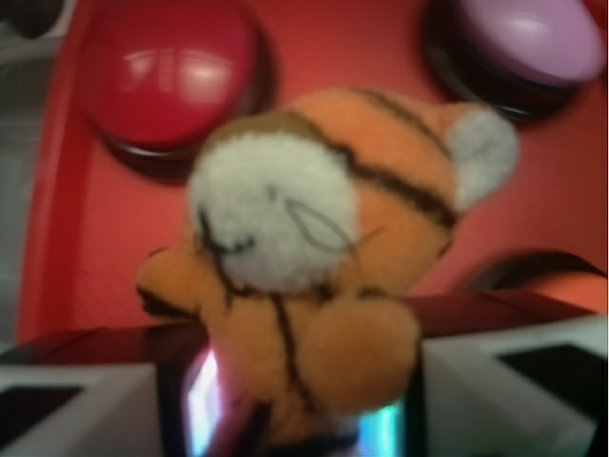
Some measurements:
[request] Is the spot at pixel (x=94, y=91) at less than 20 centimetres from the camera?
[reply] yes
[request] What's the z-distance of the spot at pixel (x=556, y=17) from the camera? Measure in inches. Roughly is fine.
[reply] It's roughly 4 inches from the lens.
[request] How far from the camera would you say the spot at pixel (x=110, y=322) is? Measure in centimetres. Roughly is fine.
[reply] 14 centimetres.
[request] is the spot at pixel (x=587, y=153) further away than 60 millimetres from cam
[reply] yes
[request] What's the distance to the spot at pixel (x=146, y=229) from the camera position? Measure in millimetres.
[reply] 138 millimetres, roughly.
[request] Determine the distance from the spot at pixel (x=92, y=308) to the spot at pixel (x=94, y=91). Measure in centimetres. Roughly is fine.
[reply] I get 9 centimetres.
